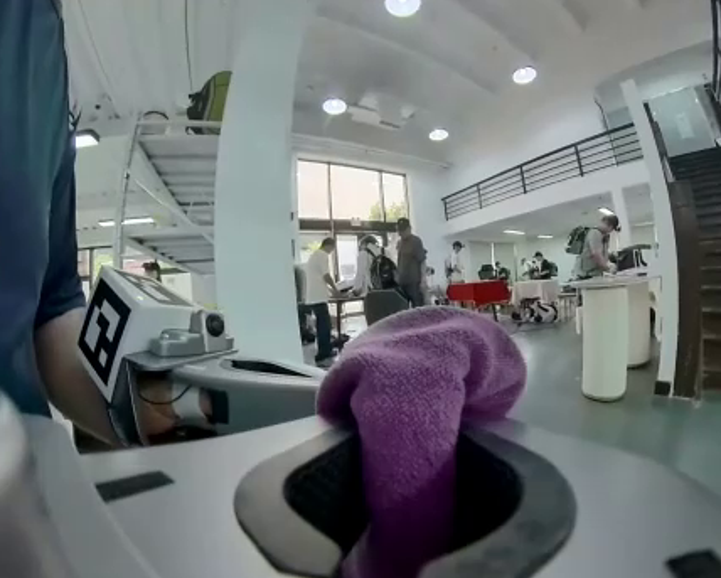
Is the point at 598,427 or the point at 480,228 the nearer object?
the point at 598,427

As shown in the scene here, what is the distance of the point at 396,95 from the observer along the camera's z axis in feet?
16.709

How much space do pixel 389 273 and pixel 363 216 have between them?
4.668 m

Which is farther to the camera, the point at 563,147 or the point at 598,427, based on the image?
the point at 563,147

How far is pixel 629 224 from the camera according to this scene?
3.074 metres

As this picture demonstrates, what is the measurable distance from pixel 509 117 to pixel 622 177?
138.33 inches

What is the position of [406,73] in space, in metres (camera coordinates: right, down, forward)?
(0.784, -4.671, 4.447)

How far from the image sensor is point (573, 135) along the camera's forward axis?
12.747 ft

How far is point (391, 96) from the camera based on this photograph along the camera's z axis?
202.27 inches

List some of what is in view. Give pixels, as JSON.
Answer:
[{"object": "cloth", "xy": [415, 400]}]

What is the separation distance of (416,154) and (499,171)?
8.154ft

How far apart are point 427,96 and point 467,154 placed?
2.401m

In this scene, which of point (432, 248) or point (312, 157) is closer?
point (312, 157)

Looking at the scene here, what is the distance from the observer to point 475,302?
372.3cm

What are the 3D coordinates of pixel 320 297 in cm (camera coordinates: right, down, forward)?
(-51.1, 10.8, 332.2)

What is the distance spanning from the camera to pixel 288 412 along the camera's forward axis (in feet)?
0.446

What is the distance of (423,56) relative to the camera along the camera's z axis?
3.970 m

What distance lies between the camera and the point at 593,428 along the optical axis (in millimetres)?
863
